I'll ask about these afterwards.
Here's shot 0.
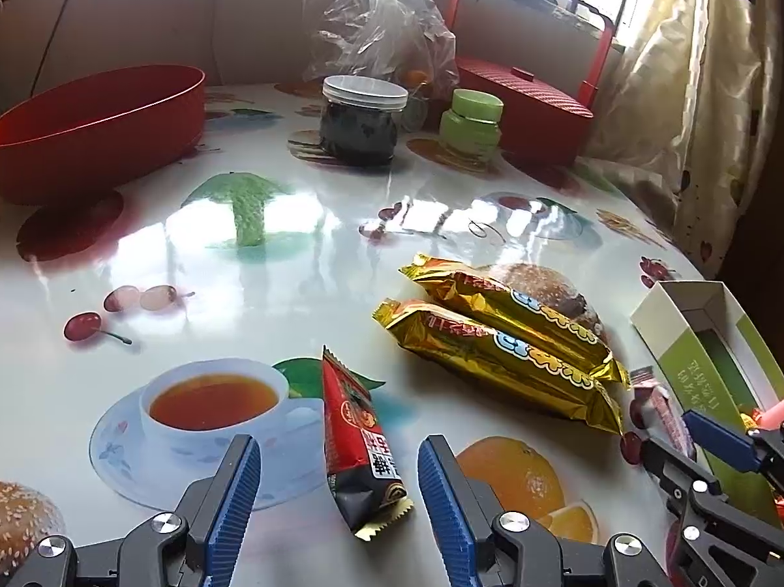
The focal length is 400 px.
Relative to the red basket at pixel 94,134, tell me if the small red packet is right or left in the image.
Right

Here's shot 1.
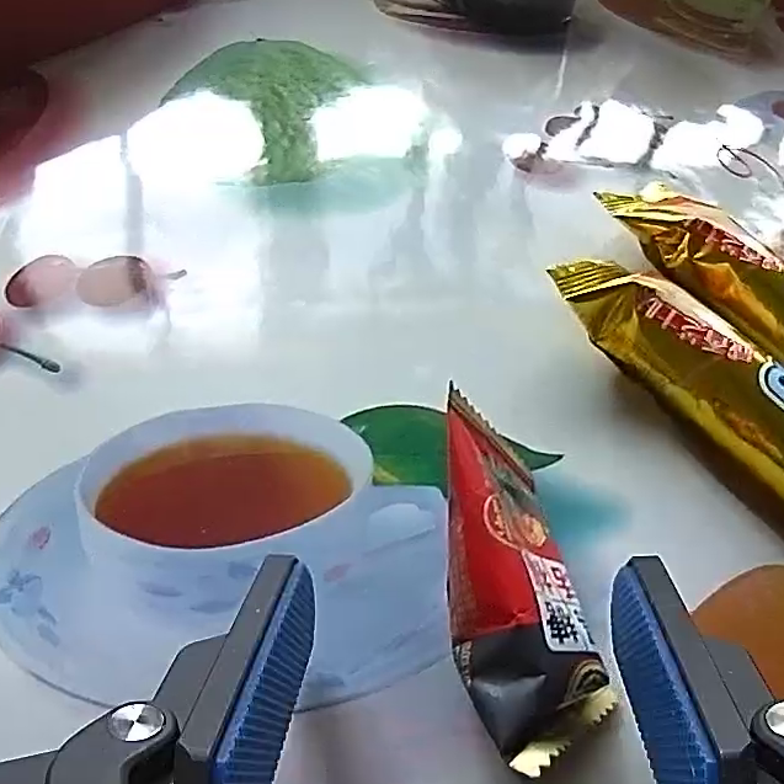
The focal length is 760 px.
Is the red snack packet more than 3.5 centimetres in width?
No

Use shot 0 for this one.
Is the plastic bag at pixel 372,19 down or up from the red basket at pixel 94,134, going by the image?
Up

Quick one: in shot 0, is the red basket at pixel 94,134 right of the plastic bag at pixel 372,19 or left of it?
Left

